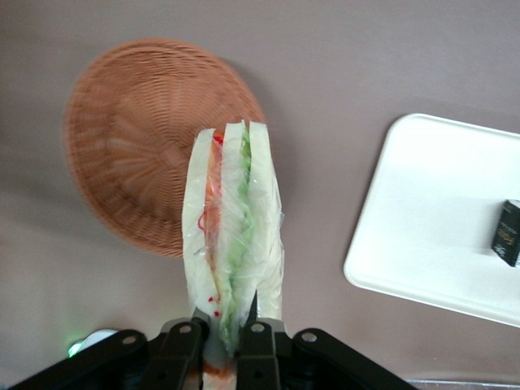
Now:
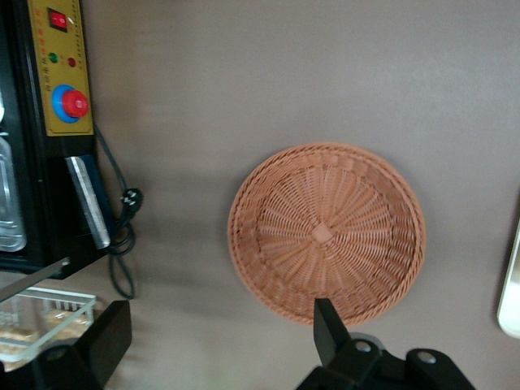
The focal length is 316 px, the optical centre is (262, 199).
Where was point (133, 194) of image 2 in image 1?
out of view
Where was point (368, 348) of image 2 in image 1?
on the gripper
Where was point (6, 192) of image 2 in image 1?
out of view
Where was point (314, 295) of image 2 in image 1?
[163, 221]
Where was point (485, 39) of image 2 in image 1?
out of view
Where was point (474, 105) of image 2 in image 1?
[346, 25]
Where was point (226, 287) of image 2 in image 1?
[78, 203]
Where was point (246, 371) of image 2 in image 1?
[101, 295]
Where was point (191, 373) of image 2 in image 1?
[45, 291]
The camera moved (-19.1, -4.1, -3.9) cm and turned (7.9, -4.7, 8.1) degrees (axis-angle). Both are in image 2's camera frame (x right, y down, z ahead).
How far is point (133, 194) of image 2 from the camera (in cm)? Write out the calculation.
In image 1: out of view, so can't triangulate
Depth ≈ 55.8 cm
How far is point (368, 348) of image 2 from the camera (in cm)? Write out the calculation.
In image 1: it moves with the camera, so can't triangulate
Depth ≈ 10.2 cm
